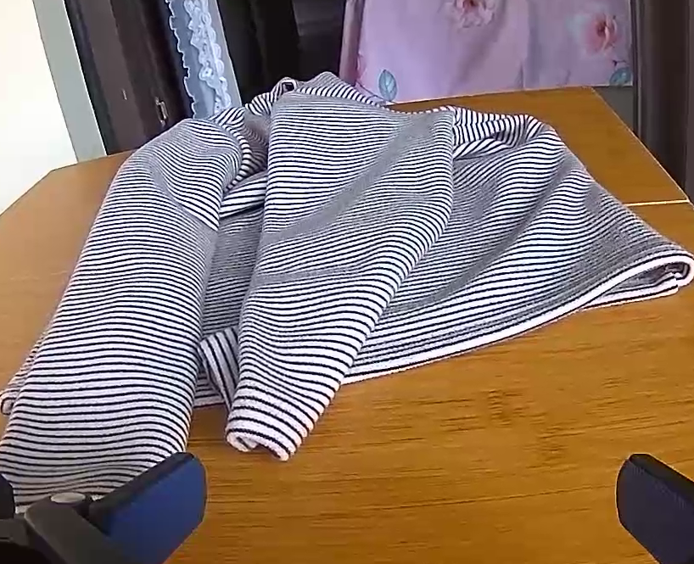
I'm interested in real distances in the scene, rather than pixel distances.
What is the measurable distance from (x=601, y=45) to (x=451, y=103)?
0.92 metres

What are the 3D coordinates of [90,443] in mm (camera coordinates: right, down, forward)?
(-97, 59, 218)

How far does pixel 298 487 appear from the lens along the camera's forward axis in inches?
8.52

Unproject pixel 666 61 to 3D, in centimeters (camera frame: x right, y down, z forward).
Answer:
(44.0, -31.7, 77.0)

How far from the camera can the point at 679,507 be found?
9.0cm

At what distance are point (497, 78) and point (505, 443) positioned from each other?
126.0 cm

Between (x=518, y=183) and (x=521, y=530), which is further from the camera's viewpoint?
(x=518, y=183)

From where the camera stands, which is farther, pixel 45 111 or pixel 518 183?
pixel 45 111

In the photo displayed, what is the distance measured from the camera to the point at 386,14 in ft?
4.20

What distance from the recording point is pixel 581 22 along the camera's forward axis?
1256 mm

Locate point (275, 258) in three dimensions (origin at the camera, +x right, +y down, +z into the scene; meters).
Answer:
(-0.035, -0.012, 0.312)

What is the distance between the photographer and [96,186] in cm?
58.2

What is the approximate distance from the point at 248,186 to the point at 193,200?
39mm

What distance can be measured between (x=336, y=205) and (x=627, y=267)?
0.537ft

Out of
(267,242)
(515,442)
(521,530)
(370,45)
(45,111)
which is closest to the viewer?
(521,530)

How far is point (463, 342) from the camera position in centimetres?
25.6

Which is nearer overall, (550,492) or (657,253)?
(550,492)

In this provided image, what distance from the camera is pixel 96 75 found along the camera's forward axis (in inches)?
31.01

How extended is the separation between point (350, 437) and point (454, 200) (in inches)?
7.30

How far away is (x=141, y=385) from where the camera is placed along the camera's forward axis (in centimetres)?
24.1

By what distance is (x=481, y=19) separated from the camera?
1268 mm

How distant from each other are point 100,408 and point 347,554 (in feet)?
0.37

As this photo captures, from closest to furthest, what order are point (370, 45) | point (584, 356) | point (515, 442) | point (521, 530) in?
point (521, 530)
point (515, 442)
point (584, 356)
point (370, 45)
